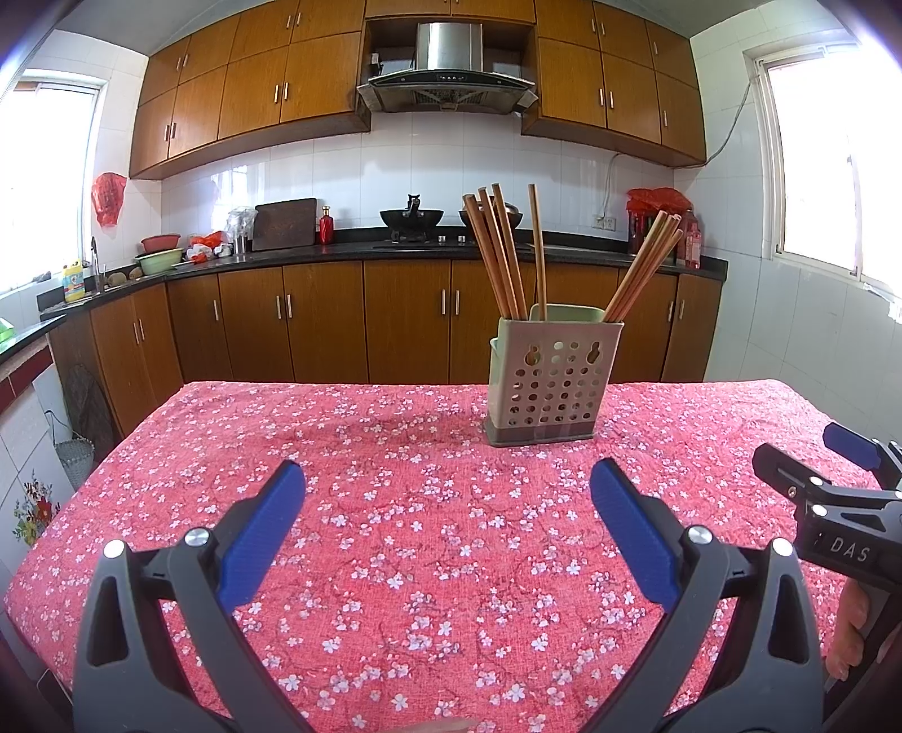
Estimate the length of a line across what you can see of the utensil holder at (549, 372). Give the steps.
Physical size ≈ 15.5 cm
Opposite edges: (548, 442), (558, 304)
Apparent size = √((558 - 548)² + (442 - 304)²) = 138 px
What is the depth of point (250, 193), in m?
1.746
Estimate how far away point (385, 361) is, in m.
1.594
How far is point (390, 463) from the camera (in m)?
0.338
